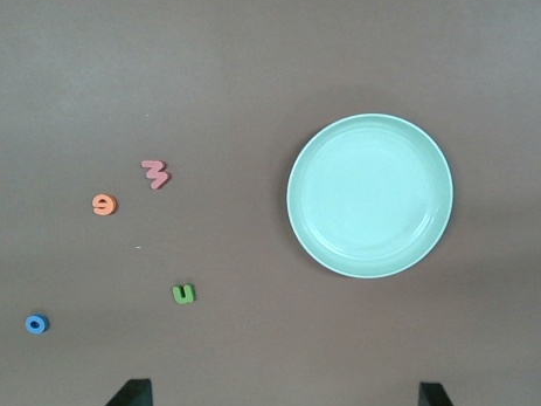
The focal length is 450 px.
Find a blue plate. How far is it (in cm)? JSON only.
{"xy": [369, 184], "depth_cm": 55.6}
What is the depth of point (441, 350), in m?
0.615
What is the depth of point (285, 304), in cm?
59.4
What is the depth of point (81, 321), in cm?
59.1
